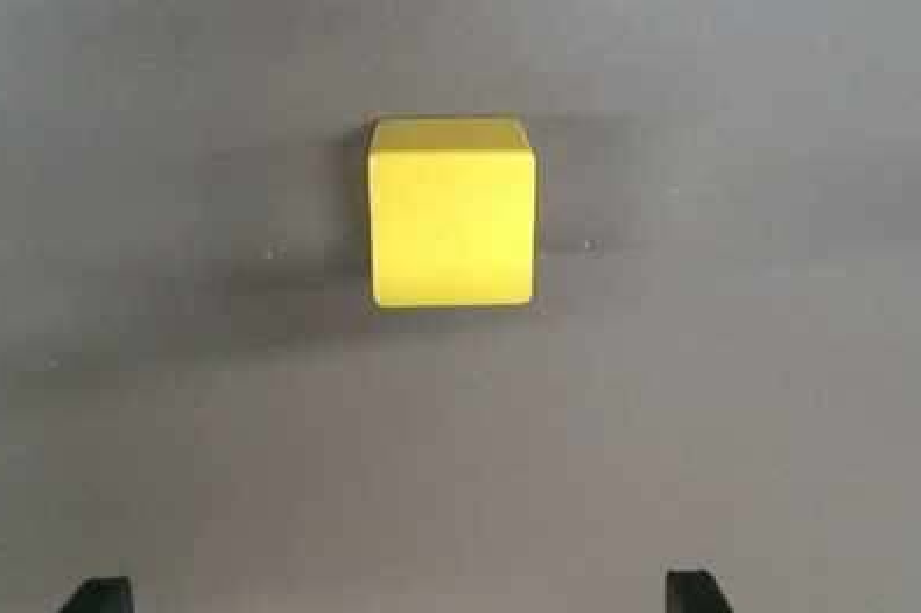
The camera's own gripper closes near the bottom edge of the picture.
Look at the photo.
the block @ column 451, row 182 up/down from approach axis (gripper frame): up by 2.8 inches
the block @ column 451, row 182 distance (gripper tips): 5.2 inches
